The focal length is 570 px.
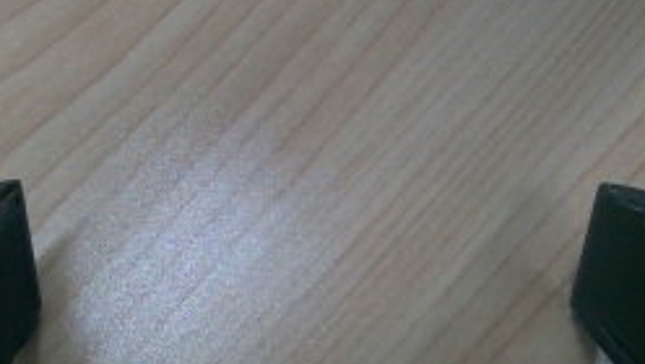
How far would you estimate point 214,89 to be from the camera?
0.378 ft

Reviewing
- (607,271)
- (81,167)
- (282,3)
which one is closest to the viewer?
(607,271)

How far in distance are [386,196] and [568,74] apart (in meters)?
0.050

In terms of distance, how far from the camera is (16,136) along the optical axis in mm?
106

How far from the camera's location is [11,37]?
0.116 m

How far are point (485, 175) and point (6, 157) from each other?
0.093m

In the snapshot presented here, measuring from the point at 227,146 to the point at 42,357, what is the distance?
0.050 metres

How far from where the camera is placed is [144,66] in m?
0.116

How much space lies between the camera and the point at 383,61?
12.3cm

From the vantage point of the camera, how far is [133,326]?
0.093m

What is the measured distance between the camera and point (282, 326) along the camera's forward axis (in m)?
0.096

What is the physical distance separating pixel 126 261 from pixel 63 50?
0.163 ft

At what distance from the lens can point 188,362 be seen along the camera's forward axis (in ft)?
0.300

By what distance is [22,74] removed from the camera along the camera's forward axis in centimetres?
11.2

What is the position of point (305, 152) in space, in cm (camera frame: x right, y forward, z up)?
(-0.4, 11.1, 0.6)

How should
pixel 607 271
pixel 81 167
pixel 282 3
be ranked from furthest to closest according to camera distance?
pixel 282 3, pixel 81 167, pixel 607 271

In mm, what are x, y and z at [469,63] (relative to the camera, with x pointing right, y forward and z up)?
(31, 125, 25)

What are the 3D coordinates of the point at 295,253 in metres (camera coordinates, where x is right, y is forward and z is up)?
(-0.005, 0.102, -0.013)

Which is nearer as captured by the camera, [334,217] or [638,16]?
[334,217]

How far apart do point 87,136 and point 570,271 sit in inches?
3.72

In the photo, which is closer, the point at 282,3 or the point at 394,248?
the point at 394,248

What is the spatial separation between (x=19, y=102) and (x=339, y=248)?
7.0cm
